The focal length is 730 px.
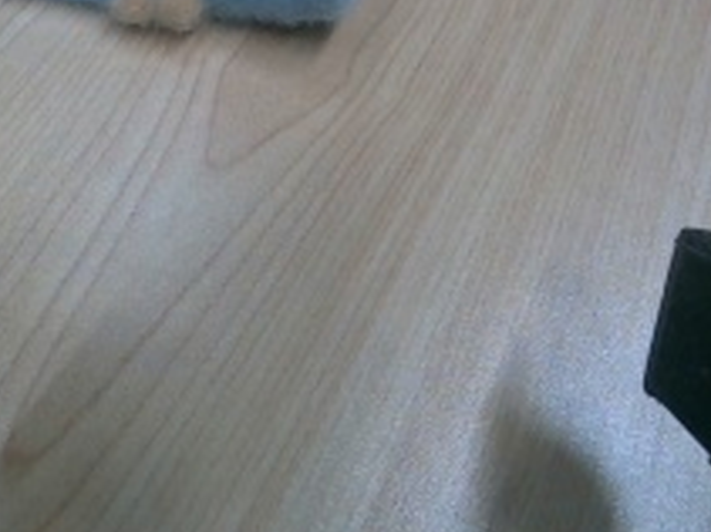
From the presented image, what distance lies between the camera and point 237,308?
0.380 feet

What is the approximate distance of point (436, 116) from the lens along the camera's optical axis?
0.142 m

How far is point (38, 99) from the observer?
13.0 centimetres

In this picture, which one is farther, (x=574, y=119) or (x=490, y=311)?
(x=574, y=119)

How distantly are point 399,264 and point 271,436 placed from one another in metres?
0.036

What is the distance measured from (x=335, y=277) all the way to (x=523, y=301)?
0.031 m

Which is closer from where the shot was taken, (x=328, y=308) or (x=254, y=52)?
(x=328, y=308)

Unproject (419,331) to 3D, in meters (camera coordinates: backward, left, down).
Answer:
(-0.119, -0.010, 0.010)

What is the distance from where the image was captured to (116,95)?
0.438 feet

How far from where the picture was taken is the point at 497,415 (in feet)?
0.375

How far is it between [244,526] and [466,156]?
2.98 inches

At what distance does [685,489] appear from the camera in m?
0.113

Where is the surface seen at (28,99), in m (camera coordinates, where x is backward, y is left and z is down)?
(-0.130, 0.062, -0.032)

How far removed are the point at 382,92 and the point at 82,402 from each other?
0.262 feet

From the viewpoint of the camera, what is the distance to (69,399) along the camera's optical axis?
0.104 metres

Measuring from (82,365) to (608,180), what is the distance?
0.097 metres

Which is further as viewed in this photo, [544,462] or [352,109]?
[352,109]

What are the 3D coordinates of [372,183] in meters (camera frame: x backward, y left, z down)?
(-0.132, -0.003, -0.015)

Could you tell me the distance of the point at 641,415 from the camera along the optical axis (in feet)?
0.387

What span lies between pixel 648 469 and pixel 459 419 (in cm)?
2.7

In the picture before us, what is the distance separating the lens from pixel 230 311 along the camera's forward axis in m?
0.116
